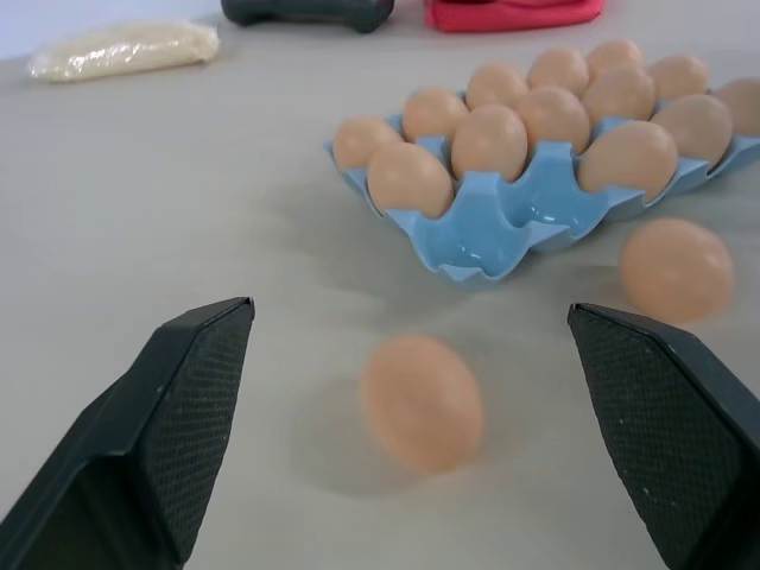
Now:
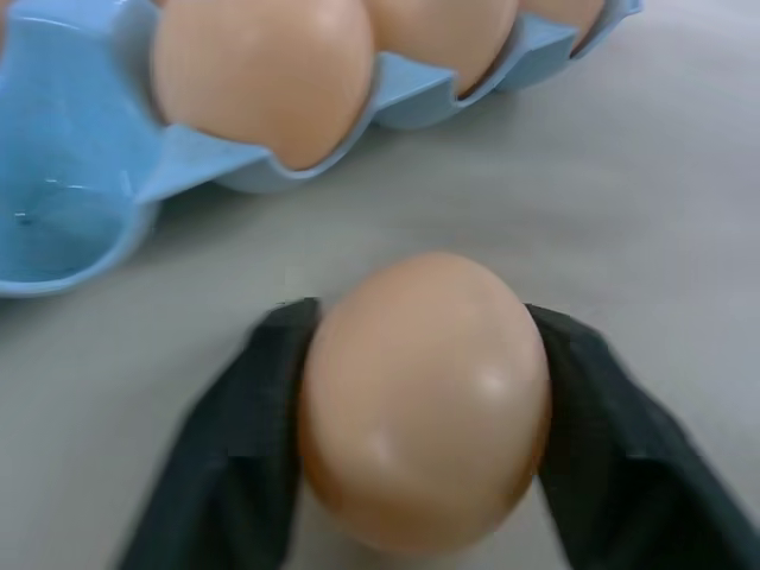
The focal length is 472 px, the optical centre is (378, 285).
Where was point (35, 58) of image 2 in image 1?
[543, 173]
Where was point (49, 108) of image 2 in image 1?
[542, 192]
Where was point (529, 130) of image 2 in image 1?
[755, 199]
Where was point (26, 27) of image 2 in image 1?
[543, 162]
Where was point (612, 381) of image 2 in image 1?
on the gripper
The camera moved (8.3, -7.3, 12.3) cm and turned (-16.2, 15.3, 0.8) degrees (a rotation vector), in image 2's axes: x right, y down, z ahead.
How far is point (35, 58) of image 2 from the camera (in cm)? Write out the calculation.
In image 1: (543, 173)
Lens distortion: small
Corrected for the turn = (543, 173) rotated by (16.2, -15.3, -0.8) degrees = (418, 27)
Disparity in x = 418 − 35 = 383 px
Pixels from centre = 418 − 378 = 40 px
Depth = (focal length × move right − pixels from centre × move ahead) ÷ disparity = (472 × 8.3 − 40 × 12.3) ÷ 383 = (3917.6 − 492) ÷ 383 = 3425.6 ÷ 383 = 8.9 cm
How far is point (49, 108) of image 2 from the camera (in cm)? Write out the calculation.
In image 1: (542, 192)
Lens distortion: small
Corrected for the turn = (542, 192) rotated by (16.2, -15.3, -0.8) degrees = (416, 49)
Disparity in x = 416 − 49 = 367 px
Pixels from centre = 416 − 378 = 38 px
Depth = (focal length × move right − pixels from centre × move ahead) ÷ disparity = (472 × 8.3 − 38 × 12.3) ÷ 367 = (3917.6 − 467.4) ÷ 367 = 3450.2 ÷ 367 = 9.4 cm
